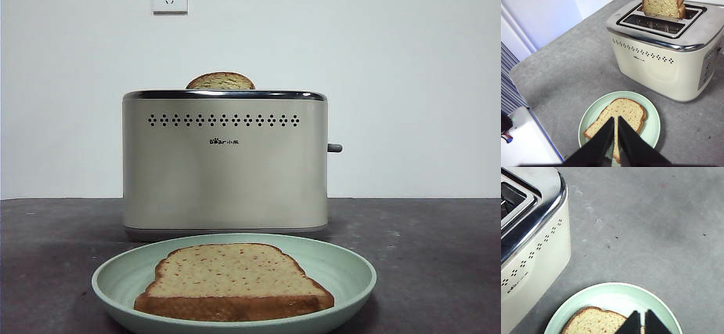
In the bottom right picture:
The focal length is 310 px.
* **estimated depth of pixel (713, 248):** 57 centimetres
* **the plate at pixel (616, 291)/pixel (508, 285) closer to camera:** pixel (508, 285)
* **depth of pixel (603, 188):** 61 centimetres
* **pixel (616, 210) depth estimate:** 59 centimetres
